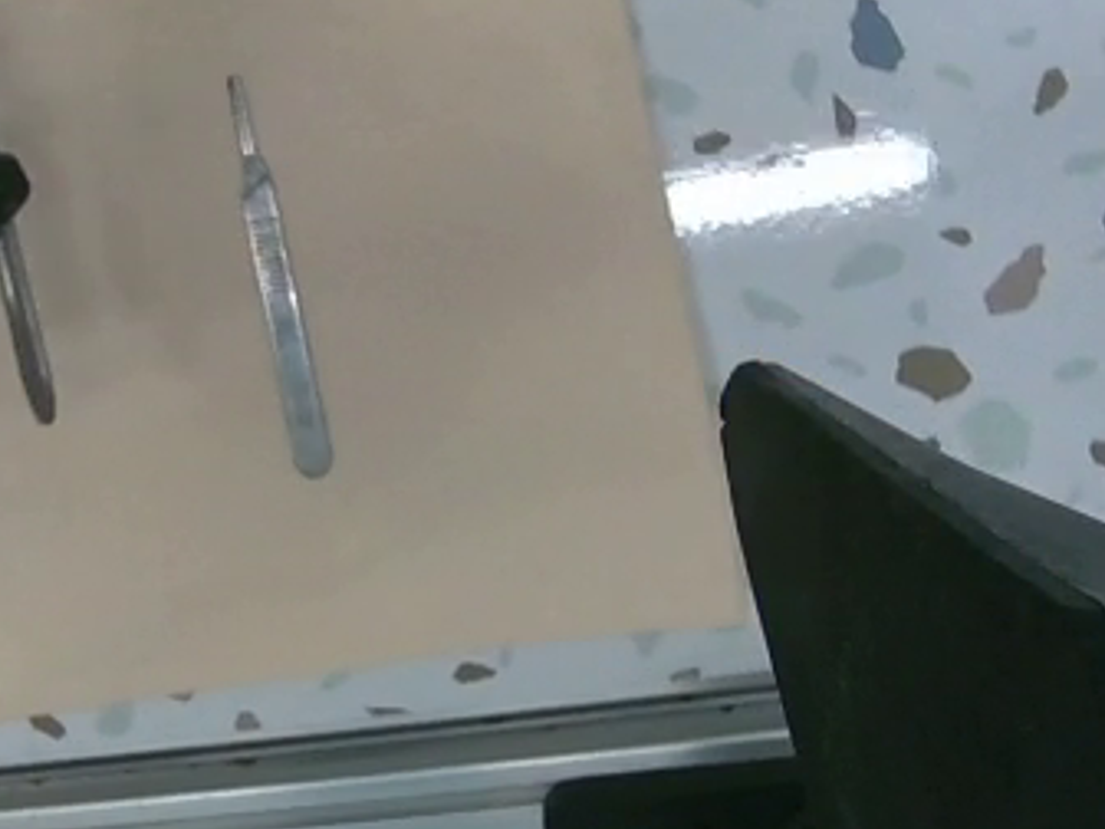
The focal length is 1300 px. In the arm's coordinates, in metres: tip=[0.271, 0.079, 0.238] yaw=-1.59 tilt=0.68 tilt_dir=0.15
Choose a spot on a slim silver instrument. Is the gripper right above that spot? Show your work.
Slim silver instrument: pixel (258, 189)
Where the gripper would land: (467, 136)
Offset right in the picture ≈ -0.062 m
Offset up in the picture ≈ -0.016 m
Picture right, in the arm's axes = (cos(yaw), sin(yaw)) = (cos(-1.59), sin(-1.59)) = (-0.019, -1.000)
Picture up, in the arm's axes = (-sin(yaw), cos(yaw)) = (1.000, -0.019)
Move = offset right · picture right + offset up · picture up = -0.062 · (-0.019, -1.000) + (-0.016) · (1.000, -0.019) = (-0.015, 0.062) m
Target = tip + move = (0.271, 0.079) + (-0.015, 0.062) = (0.256, 0.141) m
Distance to move = √((-0.015)² + 0.062²) = 0.064 m
Lined up (within 0.02 m)? 0.064 ≥ 0.02, so no
